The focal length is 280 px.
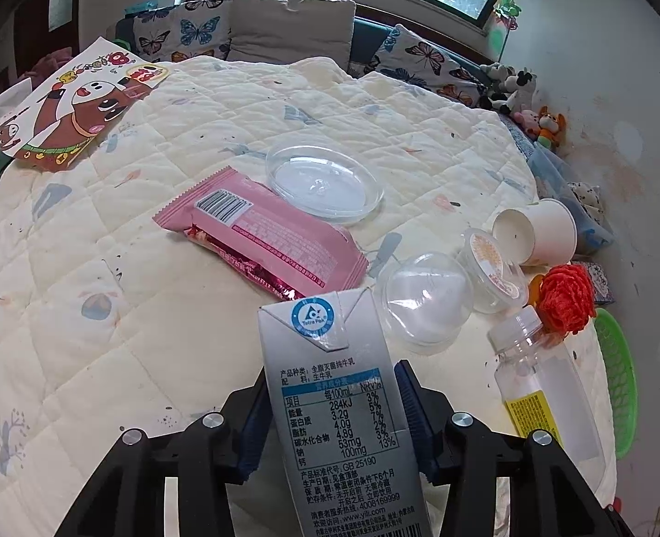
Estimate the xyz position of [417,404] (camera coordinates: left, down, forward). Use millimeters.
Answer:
(-27, 42, 79)

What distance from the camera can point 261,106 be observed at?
0.29m

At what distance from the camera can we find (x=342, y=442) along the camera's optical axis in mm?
73

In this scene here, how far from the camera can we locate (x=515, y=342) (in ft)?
0.56

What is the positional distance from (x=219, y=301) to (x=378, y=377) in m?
0.11

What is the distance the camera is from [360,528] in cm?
5.7

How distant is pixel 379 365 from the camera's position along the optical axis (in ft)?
0.28

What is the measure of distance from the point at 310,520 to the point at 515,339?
0.18 metres

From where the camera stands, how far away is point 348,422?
76 mm

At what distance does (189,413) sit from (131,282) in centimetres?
9.0

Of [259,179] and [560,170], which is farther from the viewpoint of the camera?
[560,170]

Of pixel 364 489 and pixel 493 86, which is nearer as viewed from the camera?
pixel 364 489

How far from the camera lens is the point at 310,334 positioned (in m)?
0.09

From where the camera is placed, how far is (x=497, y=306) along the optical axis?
0.18 meters

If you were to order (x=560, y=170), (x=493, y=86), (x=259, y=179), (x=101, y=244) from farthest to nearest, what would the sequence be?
(x=493, y=86) → (x=560, y=170) → (x=259, y=179) → (x=101, y=244)

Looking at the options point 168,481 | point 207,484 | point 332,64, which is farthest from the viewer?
point 332,64

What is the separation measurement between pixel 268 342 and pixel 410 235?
0.541 ft

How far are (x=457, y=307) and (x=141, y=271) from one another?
212 millimetres

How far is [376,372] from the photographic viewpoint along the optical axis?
3.33 inches

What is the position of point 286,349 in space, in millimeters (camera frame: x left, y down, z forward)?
(14, 26, 88)

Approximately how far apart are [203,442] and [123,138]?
1.023 ft

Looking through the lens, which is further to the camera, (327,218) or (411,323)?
(327,218)

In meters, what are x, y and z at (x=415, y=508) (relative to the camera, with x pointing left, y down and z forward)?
(-0.026, 0.072, 0.061)
